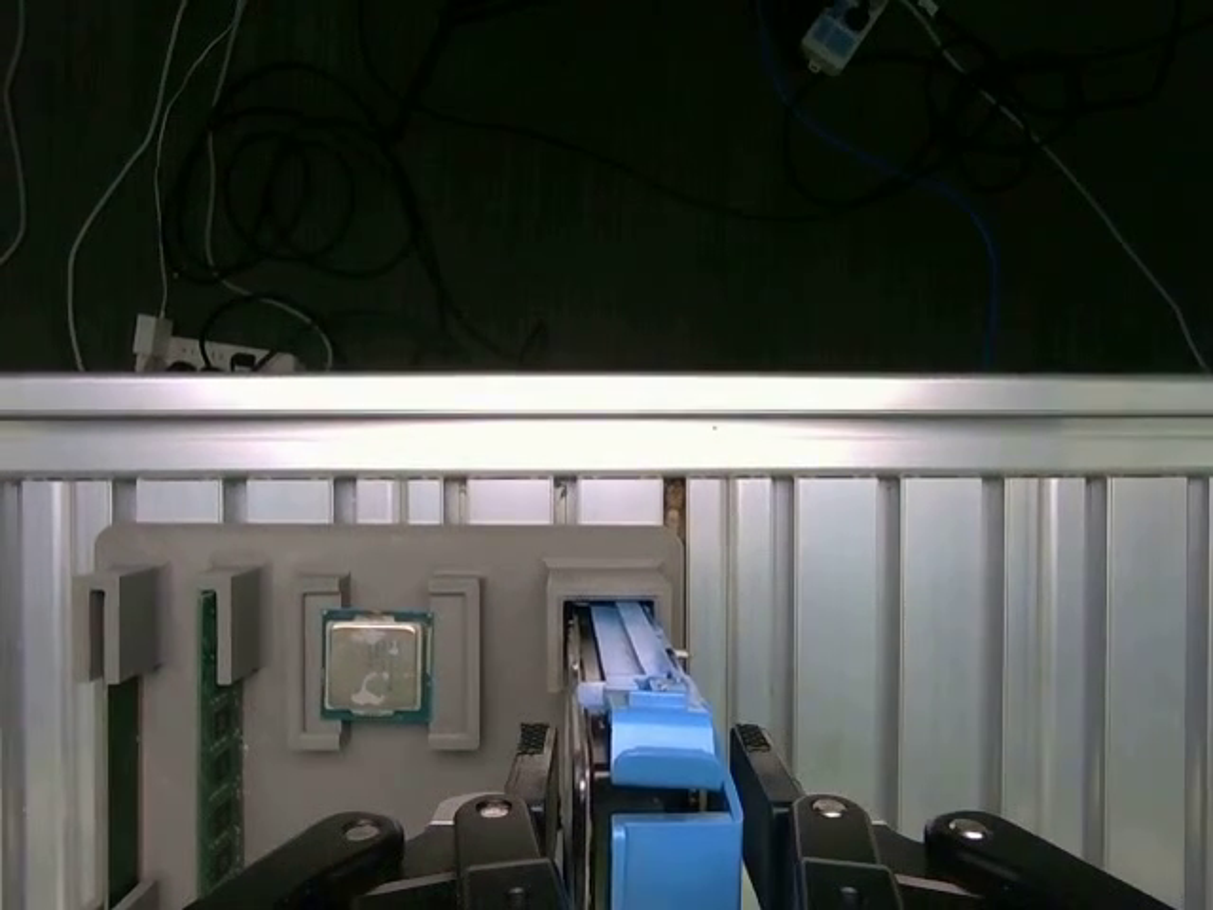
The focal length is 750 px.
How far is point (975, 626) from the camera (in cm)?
27.9
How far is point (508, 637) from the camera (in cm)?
26.3
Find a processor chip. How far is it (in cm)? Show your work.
Position in the image: (376, 653)
Edge pixels: (376, 613), (376, 717)
Apparent span = 717 - 613 = 104 px
Physical span ≈ 3.5 cm
Distance from the camera = focal length × physical span / apparent span = 750 × 3.5 / 104 = 25.2 cm
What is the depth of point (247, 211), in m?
1.102
